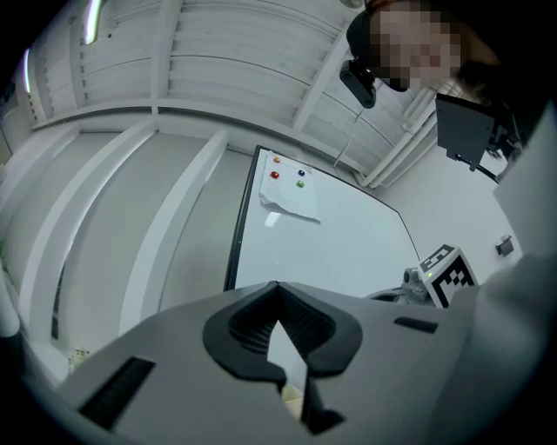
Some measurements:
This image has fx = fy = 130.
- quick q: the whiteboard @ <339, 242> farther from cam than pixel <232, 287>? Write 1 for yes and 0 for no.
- 1
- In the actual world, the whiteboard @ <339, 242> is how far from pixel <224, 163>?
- Around 119.6 cm.
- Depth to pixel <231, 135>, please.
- Around 122.5 cm.
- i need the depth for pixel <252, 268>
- Around 25.9 cm.
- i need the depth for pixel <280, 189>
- Around 42.1 cm.
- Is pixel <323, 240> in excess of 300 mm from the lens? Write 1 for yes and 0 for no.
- 1
